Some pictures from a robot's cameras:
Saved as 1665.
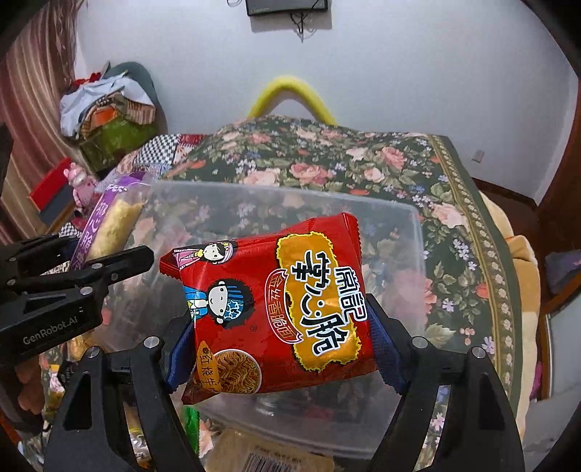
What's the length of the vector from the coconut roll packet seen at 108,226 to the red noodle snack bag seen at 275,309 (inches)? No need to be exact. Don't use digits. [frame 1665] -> five inches
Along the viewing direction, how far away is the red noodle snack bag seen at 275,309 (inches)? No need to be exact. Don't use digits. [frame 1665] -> three inches
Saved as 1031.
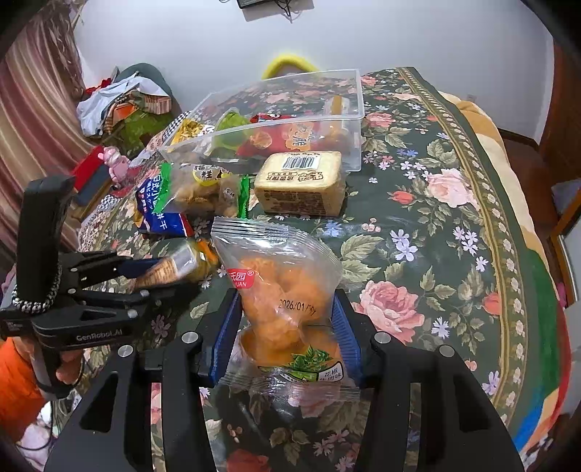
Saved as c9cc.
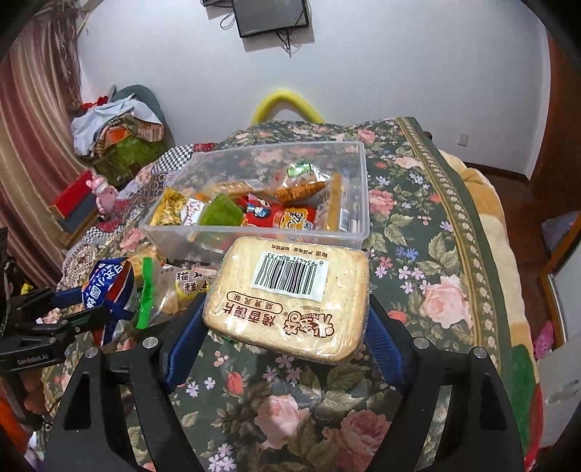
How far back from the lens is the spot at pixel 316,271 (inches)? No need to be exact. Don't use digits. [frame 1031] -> four inches
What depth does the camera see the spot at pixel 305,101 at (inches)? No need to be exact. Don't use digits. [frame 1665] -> forty-two inches
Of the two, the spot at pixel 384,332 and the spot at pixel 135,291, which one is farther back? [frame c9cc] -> the spot at pixel 135,291
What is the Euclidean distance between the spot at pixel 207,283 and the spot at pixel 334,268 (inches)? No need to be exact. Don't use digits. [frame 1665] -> two inches
